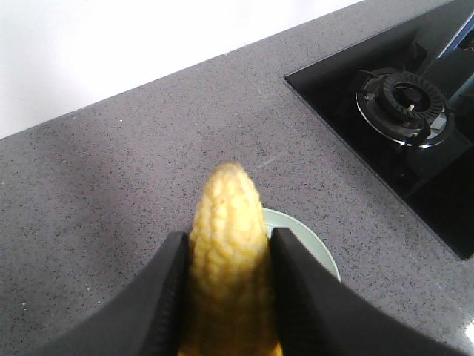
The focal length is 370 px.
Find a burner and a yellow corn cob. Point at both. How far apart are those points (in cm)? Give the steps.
Burner: pixel (401, 104), depth ≈ 63.4 cm
Yellow corn cob: pixel (229, 318), depth ≈ 10.2 cm
Gap across the image ≈ 32.4 cm
Depth gap = 63.4 − 10.2 = 53.2 cm
Straight-line distance = √(gap across the image² + depth gap²) = √(32.4² + 53.2²) = 62.3 cm
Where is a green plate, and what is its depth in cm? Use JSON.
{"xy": [275, 219], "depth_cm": 49.4}
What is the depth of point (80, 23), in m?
0.47
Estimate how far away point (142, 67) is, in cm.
59.0
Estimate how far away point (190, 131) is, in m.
0.58
